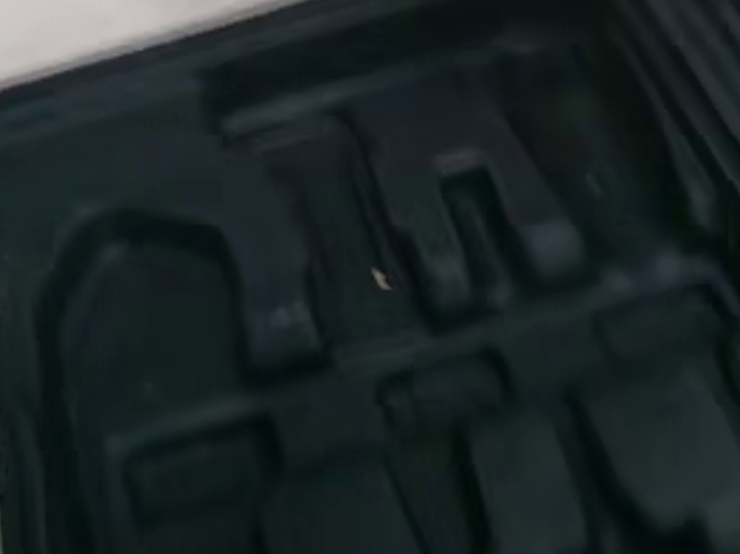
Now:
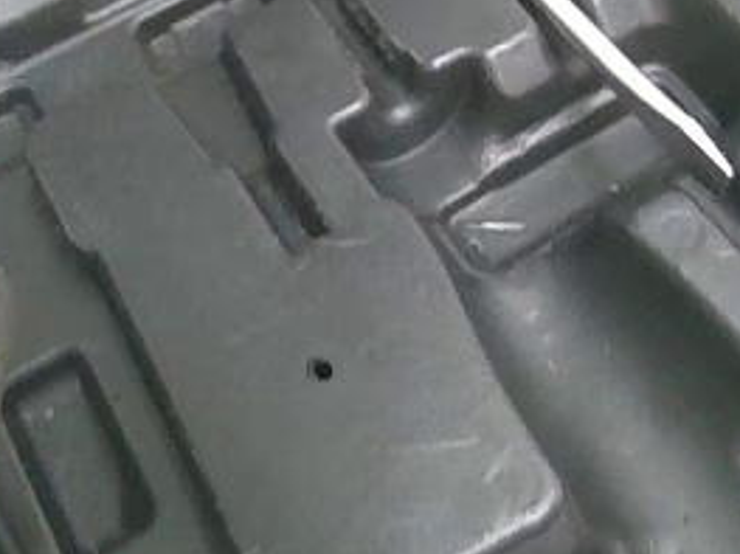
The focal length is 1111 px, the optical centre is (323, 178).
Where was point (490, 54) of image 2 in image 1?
[709, 510]
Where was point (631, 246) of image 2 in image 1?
out of view
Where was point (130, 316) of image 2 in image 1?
out of view
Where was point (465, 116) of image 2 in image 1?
out of view
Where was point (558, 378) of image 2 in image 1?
out of view
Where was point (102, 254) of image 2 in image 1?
out of view
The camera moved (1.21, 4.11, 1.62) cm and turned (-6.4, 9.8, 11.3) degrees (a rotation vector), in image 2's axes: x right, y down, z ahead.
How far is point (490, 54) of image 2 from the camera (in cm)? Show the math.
In image 1: (709, 510)
Lens distortion: small
Corrected for the turn = (709, 510) rotated by (6.4, -9.8, -11.3) degrees = (542, 309)
Disparity in y = 309 - 54 = 255 px
Pixels from centre = 309 - 178 = 131 px
Depth = (focal length * move down - pixels from centre * move ahead) / disparity = (1111 * 4.11 - 131 * 1.62) / 255 = (4566.21 - 212.22) / 255 = 4353.99 / 255 = 17.1 cm
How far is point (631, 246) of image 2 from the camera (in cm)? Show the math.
In image 1: out of view, so can't triangulate
Depth by eye: about 15.0 cm
